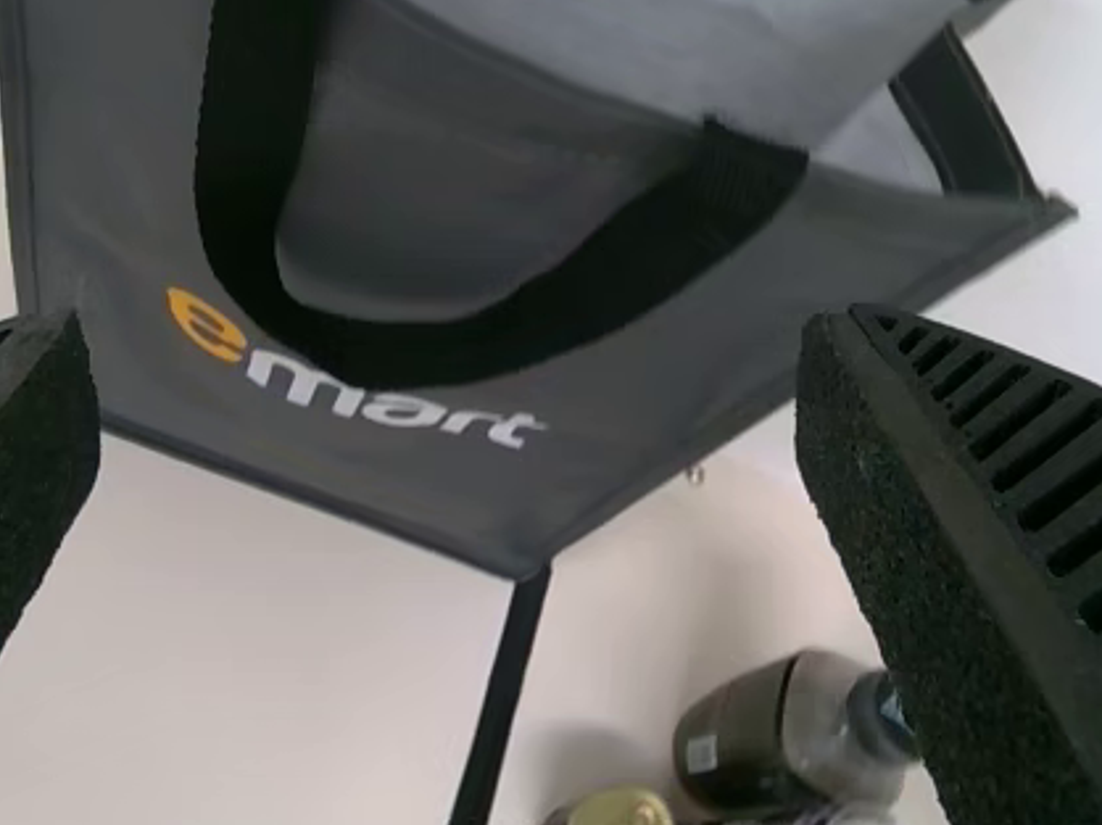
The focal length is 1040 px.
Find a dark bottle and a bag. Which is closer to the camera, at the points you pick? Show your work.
Dark bottle: pixel (810, 731), depth ≈ 46.5 cm
Bag: pixel (441, 233), depth ≈ 28.7 cm
Comparison: 28.7 < 46.5
Closer: bag
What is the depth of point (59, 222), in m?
0.38
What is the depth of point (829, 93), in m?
0.37
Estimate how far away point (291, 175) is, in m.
0.27
